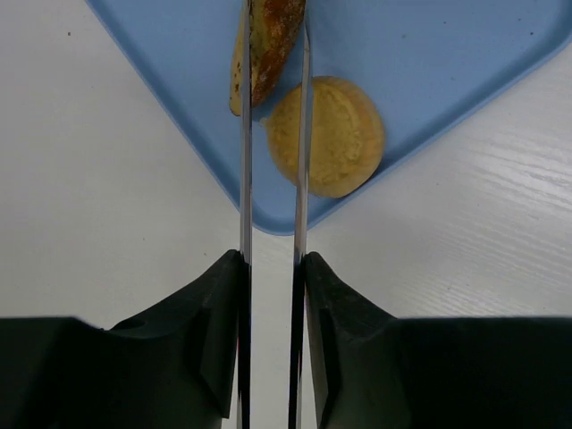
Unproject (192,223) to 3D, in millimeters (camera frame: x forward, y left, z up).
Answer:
(256, 70, -3)

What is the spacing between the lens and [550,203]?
0.632 ft

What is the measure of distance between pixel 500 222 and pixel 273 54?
0.522ft

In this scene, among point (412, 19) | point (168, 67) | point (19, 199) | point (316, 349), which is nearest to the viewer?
point (316, 349)

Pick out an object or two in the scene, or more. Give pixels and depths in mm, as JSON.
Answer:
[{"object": "pale round bun", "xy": [329, 134], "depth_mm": 179}, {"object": "white worktop", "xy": [107, 179], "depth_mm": 269}, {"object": "blue tray", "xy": [447, 54], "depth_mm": 191}]

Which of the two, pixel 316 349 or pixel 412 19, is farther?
pixel 412 19

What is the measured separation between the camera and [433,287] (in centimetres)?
21.9

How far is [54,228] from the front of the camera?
293 millimetres

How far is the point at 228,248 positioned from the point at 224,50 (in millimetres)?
133

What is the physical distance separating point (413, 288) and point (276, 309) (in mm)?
95

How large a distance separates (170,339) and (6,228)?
1.106 feet

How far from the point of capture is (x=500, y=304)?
21.0 cm

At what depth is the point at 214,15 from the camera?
222 millimetres

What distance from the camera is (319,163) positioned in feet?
0.602

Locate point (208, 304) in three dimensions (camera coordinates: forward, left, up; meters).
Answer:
(0.090, 0.021, -0.022)

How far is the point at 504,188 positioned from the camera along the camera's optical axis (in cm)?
19.8

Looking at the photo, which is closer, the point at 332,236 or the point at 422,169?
the point at 422,169

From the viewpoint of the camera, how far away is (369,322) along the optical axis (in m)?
0.075
